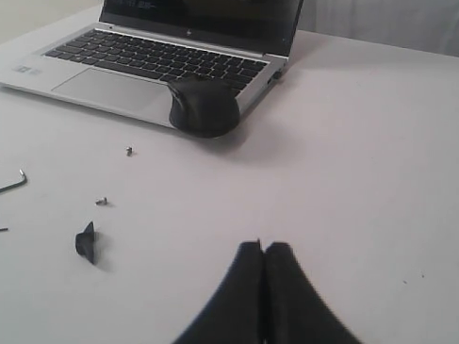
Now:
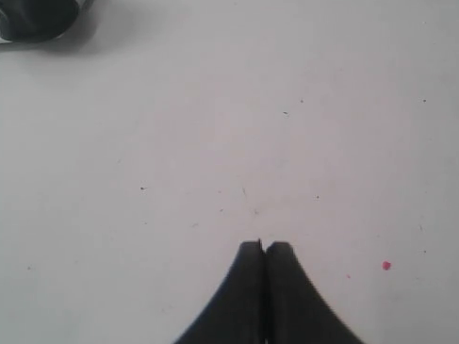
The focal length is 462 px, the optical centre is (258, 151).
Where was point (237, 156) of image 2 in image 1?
[352, 308]
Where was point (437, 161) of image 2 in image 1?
out of view
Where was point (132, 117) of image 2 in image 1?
[261, 231]
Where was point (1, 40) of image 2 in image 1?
[169, 124]
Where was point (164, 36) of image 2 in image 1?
[303, 165]
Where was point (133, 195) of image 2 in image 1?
hidden
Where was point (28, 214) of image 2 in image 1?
[152, 290]
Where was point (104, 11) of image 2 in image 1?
[255, 126]
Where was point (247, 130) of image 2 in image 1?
[366, 285]
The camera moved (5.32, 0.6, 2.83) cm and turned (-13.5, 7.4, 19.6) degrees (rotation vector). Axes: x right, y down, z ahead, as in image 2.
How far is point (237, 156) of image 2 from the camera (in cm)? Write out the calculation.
Same point in image 1: (352, 308)
Lens distortion: small
With the camera's turn undone = (352, 308) rotated by (13.5, -7.4, -19.6) degrees = (316, 166)
Parallax in x = 316 − 237 = 79 px
Pixels from centre = 316 − 258 = 58 px
Depth = (focal length × move right − pixels from centre × move ahead) ÷ parallax = (462 × 5.32 − 58 × 2.83) ÷ 79 = (2457.84 − 164.14) ÷ 79 = 2293.7 ÷ 79 = 29.0 cm
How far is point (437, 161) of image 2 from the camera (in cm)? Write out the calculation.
Same point in image 1: out of view, so can't triangulate
Depth ≈ 27.1 cm
